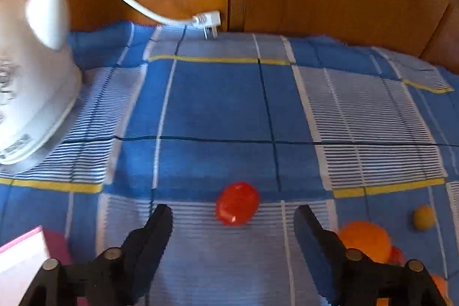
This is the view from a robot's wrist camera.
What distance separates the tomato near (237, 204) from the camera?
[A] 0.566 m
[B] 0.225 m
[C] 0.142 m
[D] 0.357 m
[C] 0.142 m
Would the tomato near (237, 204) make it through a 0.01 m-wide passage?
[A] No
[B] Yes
[A] No
